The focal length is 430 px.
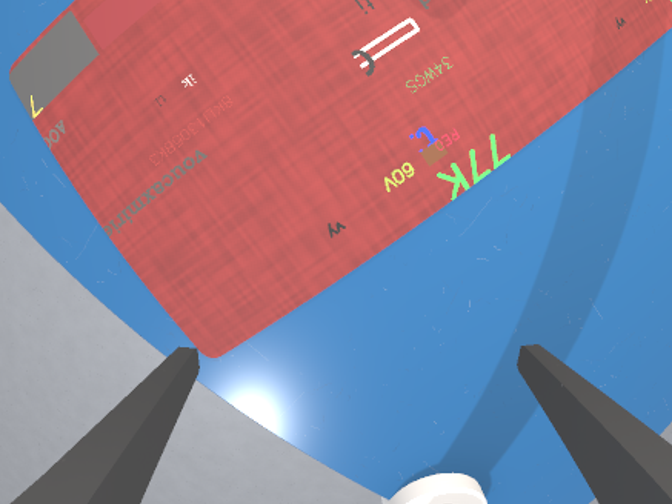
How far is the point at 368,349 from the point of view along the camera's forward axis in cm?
28.8

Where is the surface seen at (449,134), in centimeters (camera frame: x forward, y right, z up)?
(25.0, 7.1, 7.1)

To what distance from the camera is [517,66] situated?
240mm

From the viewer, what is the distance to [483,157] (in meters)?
0.26

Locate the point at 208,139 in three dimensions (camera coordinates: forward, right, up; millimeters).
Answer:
(242, -77, 67)

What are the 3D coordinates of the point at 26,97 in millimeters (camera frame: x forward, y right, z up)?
(225, -211, 101)

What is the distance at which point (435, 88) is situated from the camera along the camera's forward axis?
0.24 meters

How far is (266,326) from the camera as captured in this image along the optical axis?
277mm

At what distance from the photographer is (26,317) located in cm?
112.3

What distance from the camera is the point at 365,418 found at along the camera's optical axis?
30.4cm

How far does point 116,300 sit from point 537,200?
0.30 metres

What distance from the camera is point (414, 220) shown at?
263 mm

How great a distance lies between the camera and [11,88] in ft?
0.73
